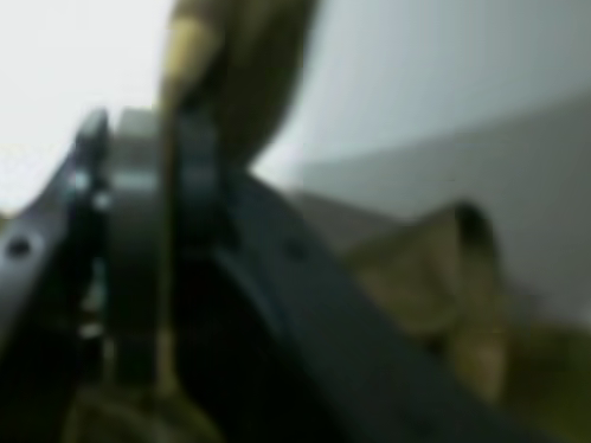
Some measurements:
What is the depth value of the surface at (x=327, y=52)?
Answer:
about 0.229 metres
Can you see whether the surface at (x=571, y=364) or the surface at (x=338, y=11) is farther from the camera?
Answer:
the surface at (x=338, y=11)
Going by depth from the camera, is the surface at (x=384, y=20) the nearer one relative to the surface at (x=325, y=326)? Reply YES or NO.
Answer:
NO
What's the z-distance of the surface at (x=559, y=64) from the camera?
Answer:
about 0.210 metres
Quick check: how far is the surface at (x=327, y=52) from the surface at (x=559, y=64)?
Answer:
about 0.069 metres
Please tell me the depth of the surface at (x=453, y=1) as seen from the camera.
Answer:
about 0.222 metres
Measure the surface at (x=384, y=20) to the surface at (x=338, y=11), straight line.
Answer:
about 0.016 metres
From the surface at (x=325, y=326), how far is the surface at (x=571, y=364)?
Answer:
about 0.127 metres
